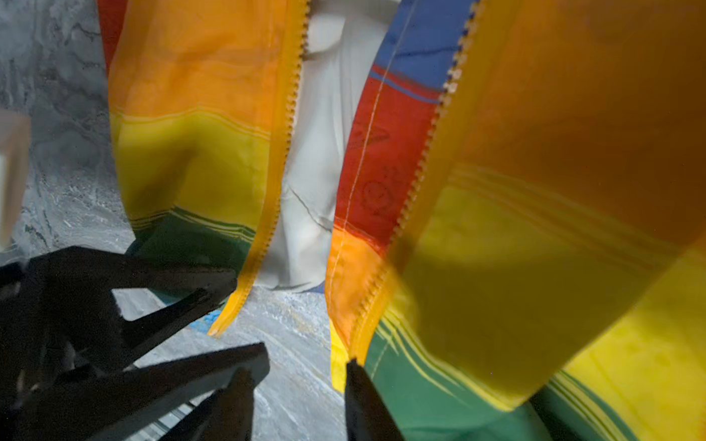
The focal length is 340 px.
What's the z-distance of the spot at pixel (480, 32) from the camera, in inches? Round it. Around 3 inches.
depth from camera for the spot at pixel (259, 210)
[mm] Around 170 millimeters.
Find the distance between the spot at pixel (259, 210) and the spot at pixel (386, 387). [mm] 96 millimeters
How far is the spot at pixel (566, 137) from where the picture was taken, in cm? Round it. The spot at pixel (566, 137) sits about 8 centimeters away.
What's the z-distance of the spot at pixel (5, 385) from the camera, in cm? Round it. About 9 centimeters from the camera.
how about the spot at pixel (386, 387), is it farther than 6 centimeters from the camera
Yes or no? Yes.
